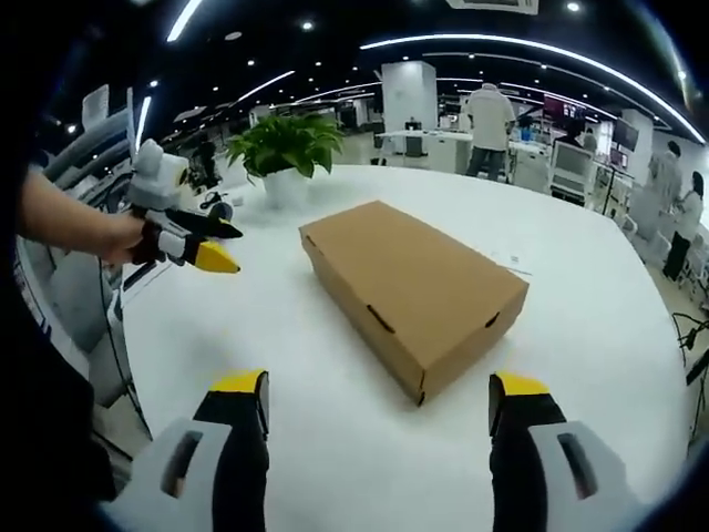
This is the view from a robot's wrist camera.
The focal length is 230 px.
measured distance the plant at pixel (289, 150) to the shoe box at pixel (415, 289) ... 0.6 m
measured distance point (403, 139) to point (530, 259) ... 5.0 m
measured distance point (437, 100) to point (297, 213) ... 5.9 m
measured distance point (378, 75) to point (217, 105) ... 4.3 m
depth reading for the shoe box at pixel (415, 289) ... 0.2 m
